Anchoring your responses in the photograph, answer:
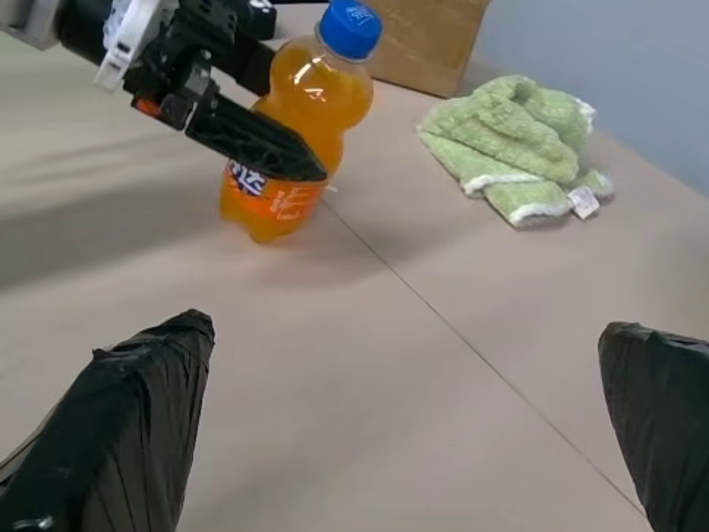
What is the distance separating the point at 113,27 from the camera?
245 mm

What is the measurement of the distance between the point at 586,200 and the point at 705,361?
45.6cm

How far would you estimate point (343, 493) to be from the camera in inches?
9.25

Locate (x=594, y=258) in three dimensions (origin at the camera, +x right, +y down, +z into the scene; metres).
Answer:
(0.184, -0.005, 0.445)

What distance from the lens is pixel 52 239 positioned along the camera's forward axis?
0.32 m

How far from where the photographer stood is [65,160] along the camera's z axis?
0.37m

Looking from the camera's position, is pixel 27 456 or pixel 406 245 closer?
pixel 27 456

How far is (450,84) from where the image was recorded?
60.3 centimetres

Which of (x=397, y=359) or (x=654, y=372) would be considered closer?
(x=654, y=372)

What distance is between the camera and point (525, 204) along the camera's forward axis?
46.4 centimetres

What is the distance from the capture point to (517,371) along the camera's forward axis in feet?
1.06

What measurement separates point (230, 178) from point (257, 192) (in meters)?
0.02

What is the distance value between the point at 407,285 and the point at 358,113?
0.355 feet

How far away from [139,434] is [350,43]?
0.27m

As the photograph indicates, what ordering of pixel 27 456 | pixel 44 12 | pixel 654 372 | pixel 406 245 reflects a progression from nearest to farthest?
pixel 27 456 → pixel 654 372 → pixel 44 12 → pixel 406 245

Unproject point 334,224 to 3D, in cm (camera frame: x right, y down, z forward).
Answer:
(-1.3, -2.7, 39.2)

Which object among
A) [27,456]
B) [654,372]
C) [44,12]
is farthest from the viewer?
[44,12]

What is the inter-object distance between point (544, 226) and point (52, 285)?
1.163 feet

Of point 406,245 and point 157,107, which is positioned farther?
point 406,245

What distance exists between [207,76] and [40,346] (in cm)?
14.7

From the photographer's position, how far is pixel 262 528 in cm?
21.3

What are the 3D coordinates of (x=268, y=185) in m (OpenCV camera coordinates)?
(-0.048, -0.045, 0.325)

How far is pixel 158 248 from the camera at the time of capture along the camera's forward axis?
12.98 inches
